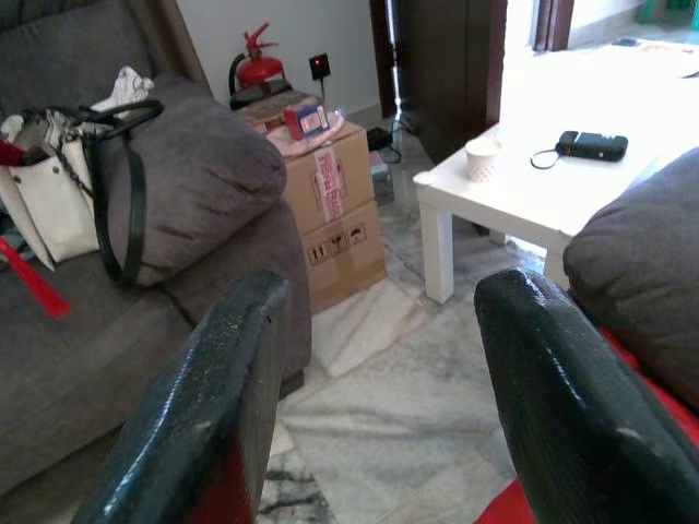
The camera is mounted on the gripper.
What depth would a depth sensor at the camera report for the surface at (179, 33)?
Answer:
roughly 123.0 cm
Give me the range from the camera to the surface at (484, 421).
Answer:
roughly 85.1 cm
Give the 3D distance separating the surface at (309, 485) and the surface at (56, 27).
Answer:
roughly 101.9 cm
Say which is more distant from the camera: the surface at (104, 349) or the surface at (329, 503).
Answer:
the surface at (329, 503)
Quick one: depth of the surface at (469, 400)?
Answer:
roughly 89.0 cm
